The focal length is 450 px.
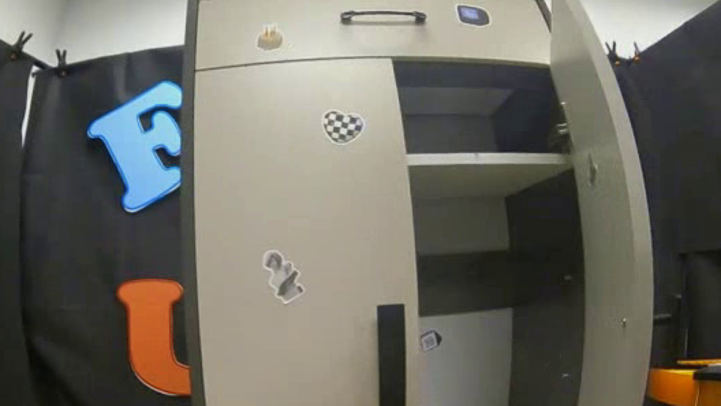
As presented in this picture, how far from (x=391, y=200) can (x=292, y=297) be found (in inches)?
6.57

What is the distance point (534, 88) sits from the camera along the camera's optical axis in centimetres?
62.2

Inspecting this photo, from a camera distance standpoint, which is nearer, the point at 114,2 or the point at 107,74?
the point at 107,74

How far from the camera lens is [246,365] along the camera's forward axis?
444 millimetres

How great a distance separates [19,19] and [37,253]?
3.861 ft

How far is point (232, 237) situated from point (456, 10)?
475 millimetres

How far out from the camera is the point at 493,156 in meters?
0.542

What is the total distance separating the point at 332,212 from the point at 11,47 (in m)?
1.054

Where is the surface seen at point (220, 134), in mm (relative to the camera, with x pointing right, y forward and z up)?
(-162, 494, 95)

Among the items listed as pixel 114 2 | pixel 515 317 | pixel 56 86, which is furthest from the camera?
pixel 114 2

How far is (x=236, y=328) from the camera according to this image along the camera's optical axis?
45.0 cm

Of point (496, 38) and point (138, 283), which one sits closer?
point (496, 38)

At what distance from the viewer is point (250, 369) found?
0.443 m

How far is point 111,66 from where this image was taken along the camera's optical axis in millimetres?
990

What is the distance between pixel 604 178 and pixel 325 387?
405 mm

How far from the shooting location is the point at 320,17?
547 mm

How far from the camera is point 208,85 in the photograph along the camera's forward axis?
50.7cm

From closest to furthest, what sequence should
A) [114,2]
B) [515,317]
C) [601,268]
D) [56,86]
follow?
1. [601,268]
2. [515,317]
3. [56,86]
4. [114,2]

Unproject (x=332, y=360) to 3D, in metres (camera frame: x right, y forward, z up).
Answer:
(-0.027, 0.458, -0.198)

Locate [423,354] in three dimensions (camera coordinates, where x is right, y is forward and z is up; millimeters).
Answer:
(122, 736, -303)

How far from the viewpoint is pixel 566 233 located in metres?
0.577

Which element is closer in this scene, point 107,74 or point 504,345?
point 504,345

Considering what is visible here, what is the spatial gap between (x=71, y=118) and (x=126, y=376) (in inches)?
30.20
